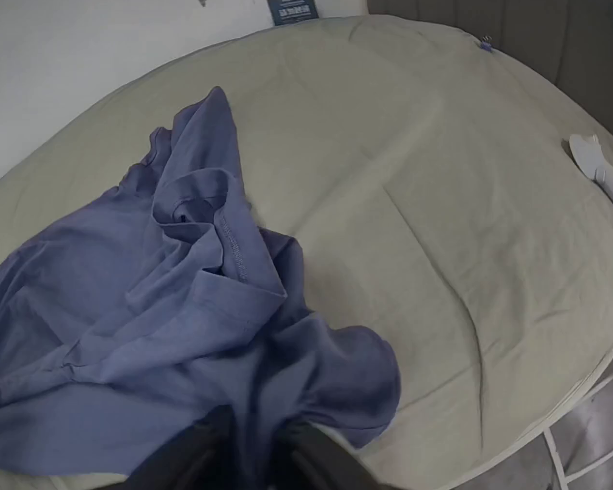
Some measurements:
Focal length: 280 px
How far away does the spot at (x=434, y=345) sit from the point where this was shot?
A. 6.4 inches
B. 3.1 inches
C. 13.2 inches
A
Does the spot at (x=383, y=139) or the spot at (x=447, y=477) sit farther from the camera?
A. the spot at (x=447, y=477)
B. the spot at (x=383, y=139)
B
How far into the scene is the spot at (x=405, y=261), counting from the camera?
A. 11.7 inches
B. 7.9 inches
B
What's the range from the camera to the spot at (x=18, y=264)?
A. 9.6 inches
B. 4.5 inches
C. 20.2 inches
A
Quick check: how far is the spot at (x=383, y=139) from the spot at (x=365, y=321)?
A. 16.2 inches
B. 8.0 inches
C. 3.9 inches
B
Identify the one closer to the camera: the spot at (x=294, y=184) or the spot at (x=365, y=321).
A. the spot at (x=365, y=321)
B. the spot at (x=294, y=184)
A
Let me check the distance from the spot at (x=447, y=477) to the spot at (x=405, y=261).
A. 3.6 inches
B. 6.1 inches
B
